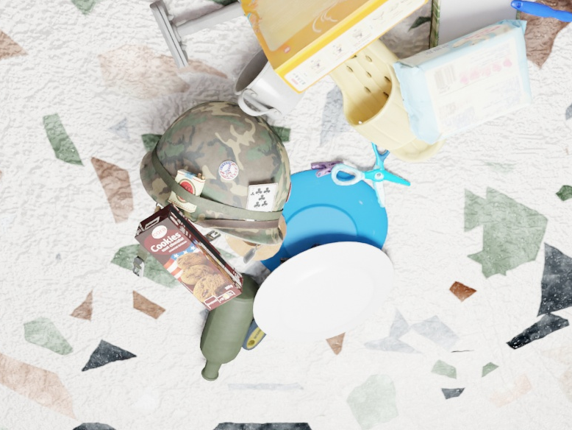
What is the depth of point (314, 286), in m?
1.098
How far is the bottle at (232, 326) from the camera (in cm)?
113.4
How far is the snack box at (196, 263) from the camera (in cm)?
83.0
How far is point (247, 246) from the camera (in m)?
1.032
